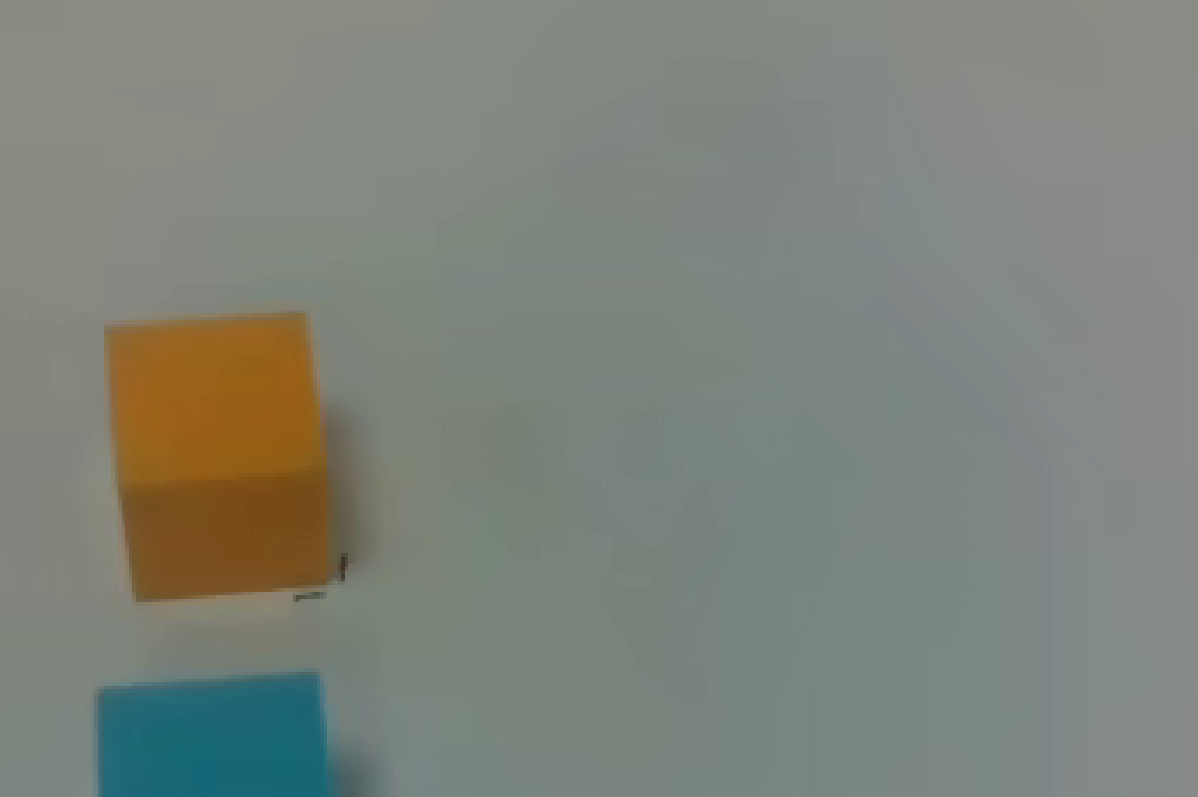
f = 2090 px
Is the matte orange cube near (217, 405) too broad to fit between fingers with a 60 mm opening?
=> No.
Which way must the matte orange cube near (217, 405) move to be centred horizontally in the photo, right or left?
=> right
